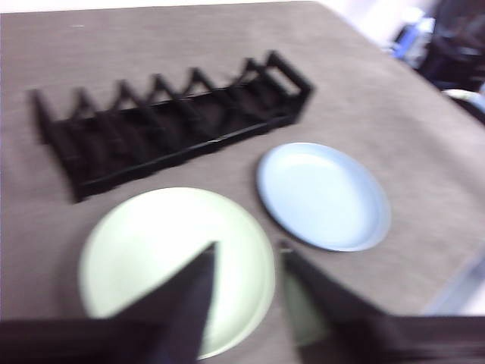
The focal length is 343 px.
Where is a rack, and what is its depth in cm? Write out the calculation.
Position in the image: (170, 121)
Endpoints: (48, 147), (306, 105)
Size in pixels = √((306 − 48)² + (147 − 105)²) = 261 px
True size ≈ 40.0 cm
Distance = focal length × true size / size in pixels = 343 × 40.0 / 261 = 52.6 cm
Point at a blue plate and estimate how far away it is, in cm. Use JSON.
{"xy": [323, 194], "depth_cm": 53.2}
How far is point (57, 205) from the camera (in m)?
0.400
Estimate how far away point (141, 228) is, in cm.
40.1
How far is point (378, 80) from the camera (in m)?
0.833
